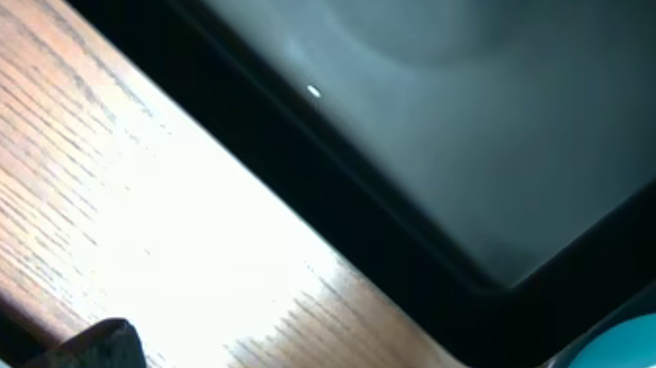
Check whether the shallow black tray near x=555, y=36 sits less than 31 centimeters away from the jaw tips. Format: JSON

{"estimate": true}

